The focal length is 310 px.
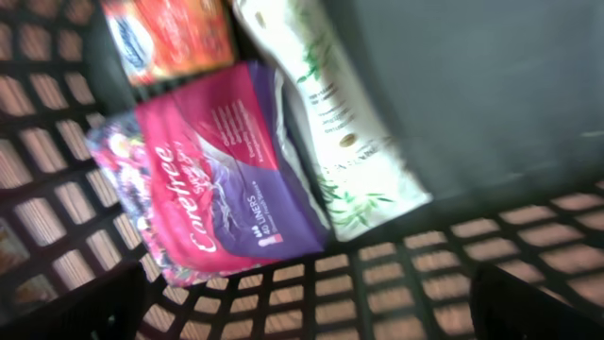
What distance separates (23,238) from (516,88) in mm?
321

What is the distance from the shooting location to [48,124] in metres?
0.193

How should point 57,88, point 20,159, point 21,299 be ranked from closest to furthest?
point 21,299
point 20,159
point 57,88

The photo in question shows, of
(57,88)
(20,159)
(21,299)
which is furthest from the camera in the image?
(57,88)

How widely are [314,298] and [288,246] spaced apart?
0.133 ft

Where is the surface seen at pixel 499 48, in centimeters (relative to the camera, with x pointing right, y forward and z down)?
(13.5, 20.8, -8.4)

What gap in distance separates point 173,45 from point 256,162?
0.096 metres

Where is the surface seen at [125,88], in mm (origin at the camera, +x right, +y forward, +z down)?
(-137, 233, -63)

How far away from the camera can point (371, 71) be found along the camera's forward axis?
0.716 ft

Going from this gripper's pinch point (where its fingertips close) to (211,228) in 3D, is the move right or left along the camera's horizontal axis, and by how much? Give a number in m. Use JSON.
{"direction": "left", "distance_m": 0.060}

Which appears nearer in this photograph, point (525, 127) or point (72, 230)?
point (72, 230)

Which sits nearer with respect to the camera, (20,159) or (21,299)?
(21,299)

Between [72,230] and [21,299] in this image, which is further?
[72,230]

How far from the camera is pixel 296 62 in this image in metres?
0.182

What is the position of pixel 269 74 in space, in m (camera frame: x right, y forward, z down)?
(-0.021, 0.188, -0.059)

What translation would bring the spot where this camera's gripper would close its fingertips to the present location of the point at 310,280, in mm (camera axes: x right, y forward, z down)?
(7, 134, 48)

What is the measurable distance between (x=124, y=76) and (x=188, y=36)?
0.071m

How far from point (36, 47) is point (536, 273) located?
13.29 inches

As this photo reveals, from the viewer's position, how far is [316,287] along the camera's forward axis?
22.1 centimetres

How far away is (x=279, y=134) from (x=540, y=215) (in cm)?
19.1

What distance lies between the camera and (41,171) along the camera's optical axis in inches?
7.14

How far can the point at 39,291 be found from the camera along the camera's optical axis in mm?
163

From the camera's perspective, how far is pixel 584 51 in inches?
8.04

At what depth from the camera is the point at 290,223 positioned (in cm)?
20.4

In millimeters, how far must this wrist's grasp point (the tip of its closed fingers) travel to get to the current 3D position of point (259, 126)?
112

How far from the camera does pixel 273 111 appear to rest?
0.189 m

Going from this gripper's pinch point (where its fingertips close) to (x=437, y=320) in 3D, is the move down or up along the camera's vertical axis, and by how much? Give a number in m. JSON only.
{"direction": "down", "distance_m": 0.051}
